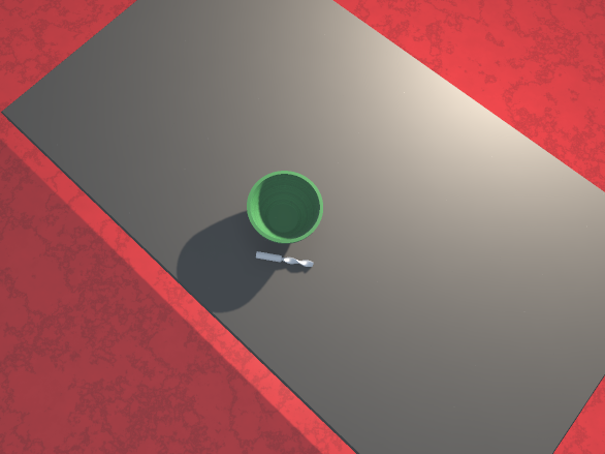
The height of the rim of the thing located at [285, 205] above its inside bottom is 5.0 cm.
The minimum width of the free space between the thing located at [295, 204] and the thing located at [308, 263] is 2.1 cm.
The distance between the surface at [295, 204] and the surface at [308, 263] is 8.5 cm.
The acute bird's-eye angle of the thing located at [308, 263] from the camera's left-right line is 9°.
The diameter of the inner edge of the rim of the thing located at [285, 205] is 9.1 cm.
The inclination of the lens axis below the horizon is 72°.
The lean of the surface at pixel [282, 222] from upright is 90°.
